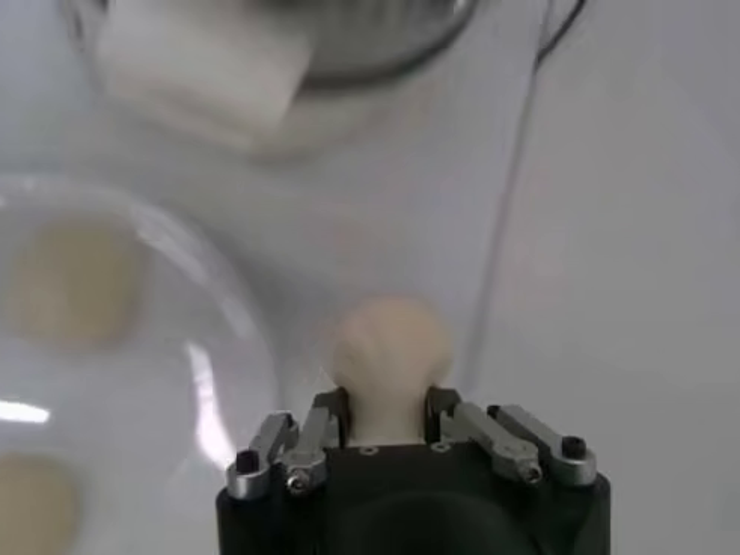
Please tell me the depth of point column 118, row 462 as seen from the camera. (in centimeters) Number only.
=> 36.5
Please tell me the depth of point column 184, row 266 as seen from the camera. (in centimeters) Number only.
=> 39.4
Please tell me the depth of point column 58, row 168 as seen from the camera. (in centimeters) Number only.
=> 37.2
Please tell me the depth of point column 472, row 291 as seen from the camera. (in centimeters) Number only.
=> 50.8
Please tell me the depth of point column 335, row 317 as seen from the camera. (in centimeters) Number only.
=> 45.0
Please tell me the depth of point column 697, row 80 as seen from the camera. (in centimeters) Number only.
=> 65.8
